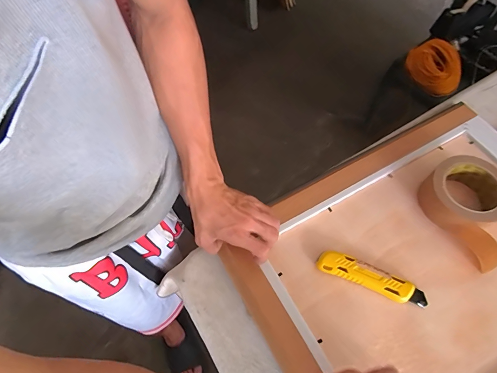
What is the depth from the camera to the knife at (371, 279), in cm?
44.2
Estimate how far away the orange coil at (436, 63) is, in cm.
111.4
